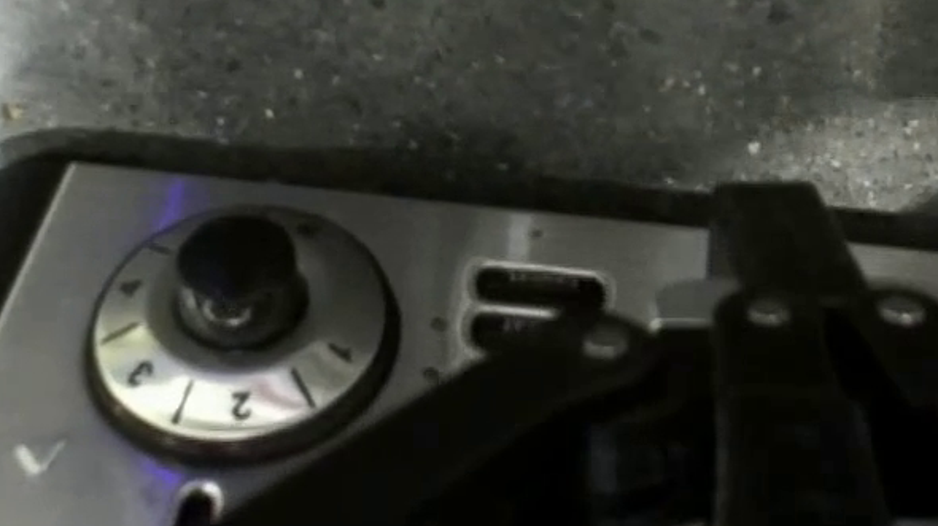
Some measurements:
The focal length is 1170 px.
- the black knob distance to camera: 186mm
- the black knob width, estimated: 20mm
